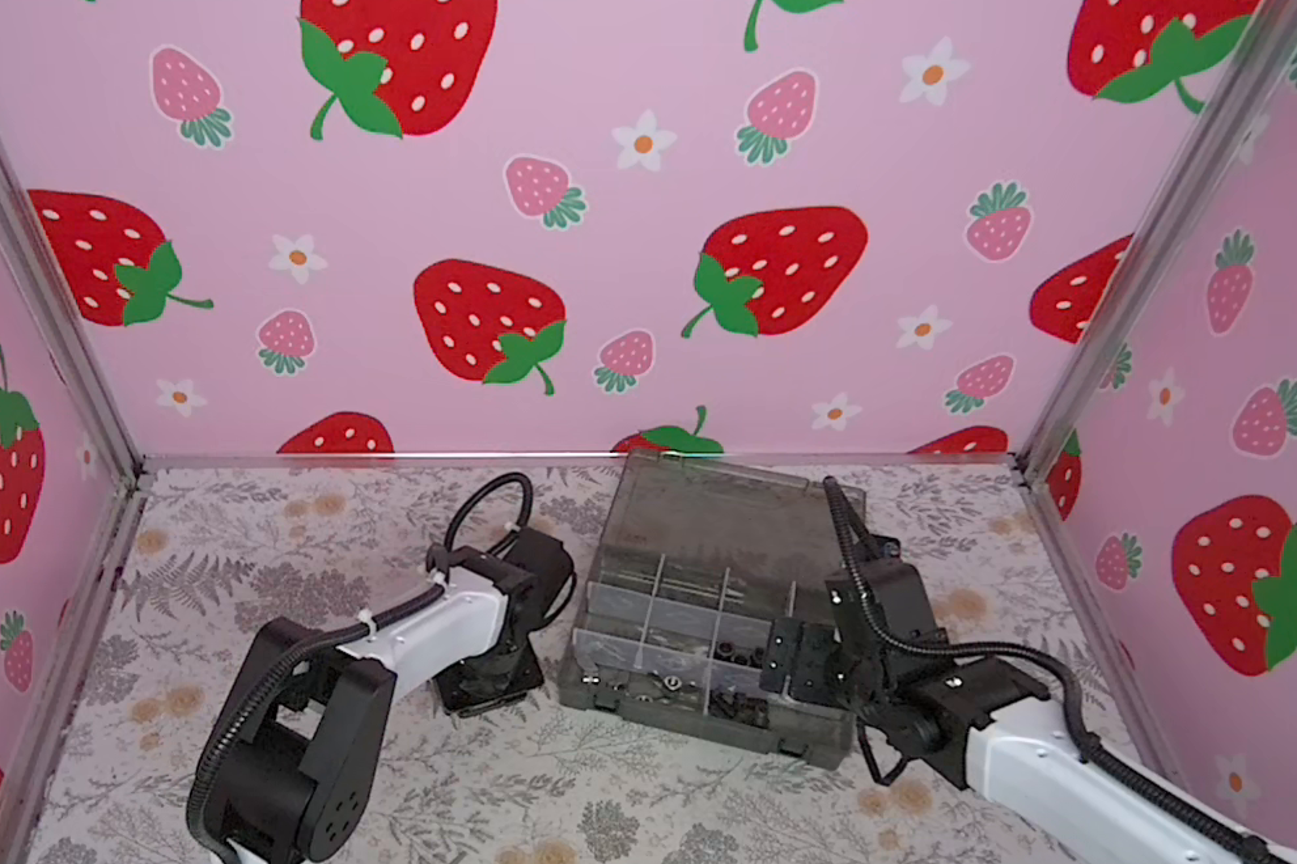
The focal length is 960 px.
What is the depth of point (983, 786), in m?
0.59
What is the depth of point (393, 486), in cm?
121.1
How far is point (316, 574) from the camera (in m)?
1.12
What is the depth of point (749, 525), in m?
1.19
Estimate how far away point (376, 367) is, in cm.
116.8
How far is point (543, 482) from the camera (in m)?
1.21
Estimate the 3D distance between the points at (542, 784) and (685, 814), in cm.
14.3
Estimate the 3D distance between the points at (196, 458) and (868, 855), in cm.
93.8
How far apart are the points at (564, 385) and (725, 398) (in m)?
0.20
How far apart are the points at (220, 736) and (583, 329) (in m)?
0.71
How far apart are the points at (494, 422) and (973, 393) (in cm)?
60.6
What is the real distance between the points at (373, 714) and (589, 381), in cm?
70.7
